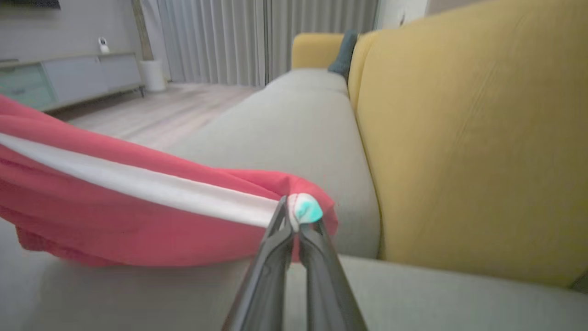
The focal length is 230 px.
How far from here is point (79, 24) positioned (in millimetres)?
2107

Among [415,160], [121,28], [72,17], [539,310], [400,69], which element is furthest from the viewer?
[121,28]

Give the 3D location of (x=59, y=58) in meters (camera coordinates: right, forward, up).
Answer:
(-1.873, 1.701, 1.002)

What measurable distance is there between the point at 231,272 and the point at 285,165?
0.289 meters

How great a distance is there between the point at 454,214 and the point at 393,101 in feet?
1.043

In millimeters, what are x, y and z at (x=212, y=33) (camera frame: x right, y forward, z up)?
(-1148, 3123, 2101)

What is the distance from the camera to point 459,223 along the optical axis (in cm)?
32.0

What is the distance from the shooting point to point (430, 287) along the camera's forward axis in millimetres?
258

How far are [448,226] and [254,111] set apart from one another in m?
0.739

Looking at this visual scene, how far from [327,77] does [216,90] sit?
185.1cm

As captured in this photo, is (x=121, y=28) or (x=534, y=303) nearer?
(x=534, y=303)

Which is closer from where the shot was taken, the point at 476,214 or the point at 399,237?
the point at 476,214

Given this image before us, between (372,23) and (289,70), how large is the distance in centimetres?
120.9

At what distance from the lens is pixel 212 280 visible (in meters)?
0.249

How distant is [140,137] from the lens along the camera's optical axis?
157.4cm

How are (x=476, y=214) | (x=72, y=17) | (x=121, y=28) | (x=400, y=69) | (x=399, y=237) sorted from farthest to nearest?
(x=121, y=28) > (x=72, y=17) > (x=400, y=69) > (x=399, y=237) > (x=476, y=214)

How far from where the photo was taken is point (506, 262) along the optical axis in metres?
0.333

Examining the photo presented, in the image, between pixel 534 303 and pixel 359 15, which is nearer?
pixel 534 303

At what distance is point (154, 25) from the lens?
120.55 inches

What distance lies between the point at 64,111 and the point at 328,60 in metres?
2.640

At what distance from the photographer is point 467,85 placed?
0.870ft

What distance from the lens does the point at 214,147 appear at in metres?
0.579

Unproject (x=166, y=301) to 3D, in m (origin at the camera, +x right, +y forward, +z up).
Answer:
(-0.127, 0.223, -0.118)
